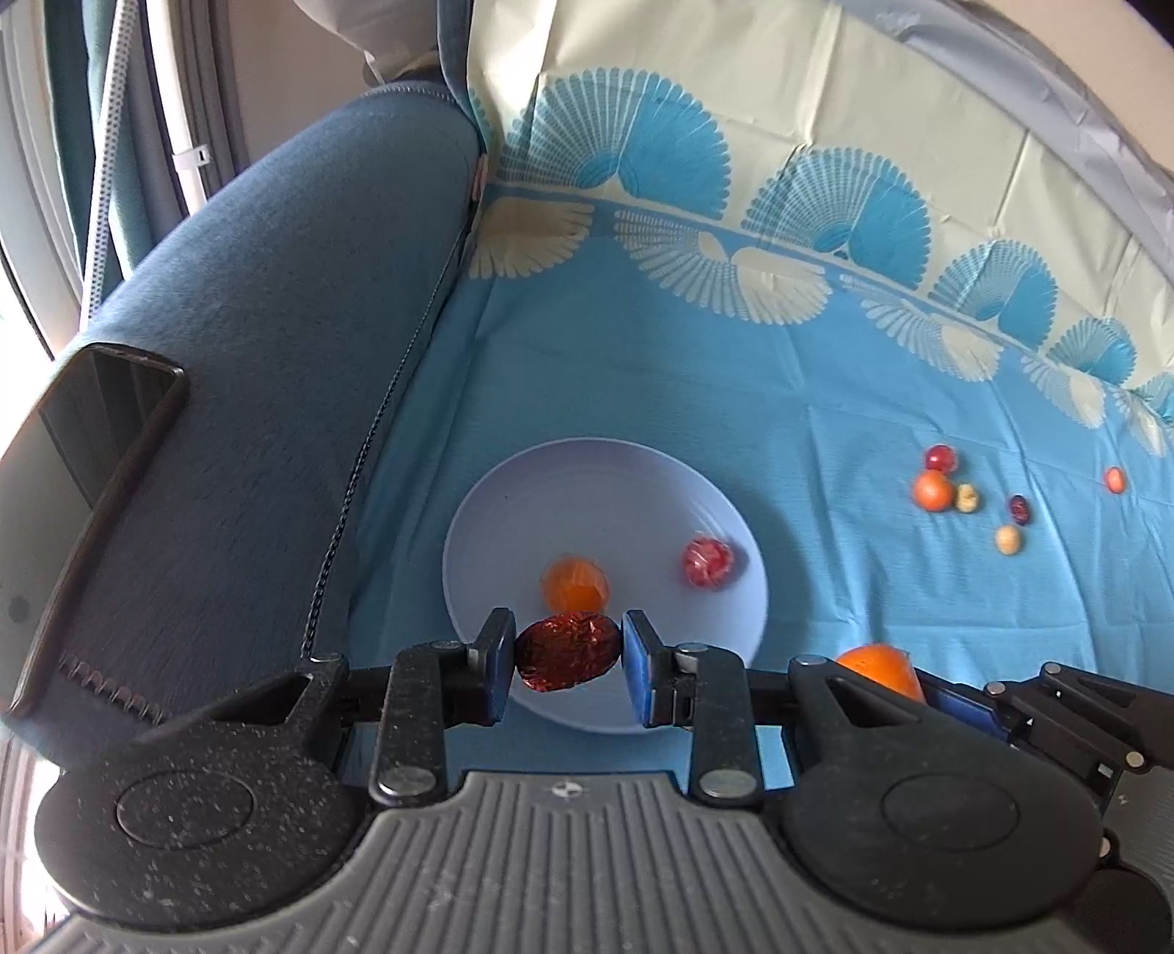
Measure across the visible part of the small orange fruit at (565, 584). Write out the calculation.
Physical size ≈ 3.8 cm
Opposite edges: (541, 585), (607, 584)
Apparent size = √((607 − 541)² + (585 − 584)²) = 66 px
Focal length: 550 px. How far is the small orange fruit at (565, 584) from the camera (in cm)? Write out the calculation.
Depth = focal length × physical size / apparent size = 550 × 3.8 / 66 = 31.7 cm
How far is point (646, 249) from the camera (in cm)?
57.6
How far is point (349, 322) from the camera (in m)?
0.305
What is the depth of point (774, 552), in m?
0.376
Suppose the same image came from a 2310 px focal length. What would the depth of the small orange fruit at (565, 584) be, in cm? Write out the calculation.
Depth = focal length × physical size / apparent size = 2310 × 3.8 / 66 = 133.0 cm
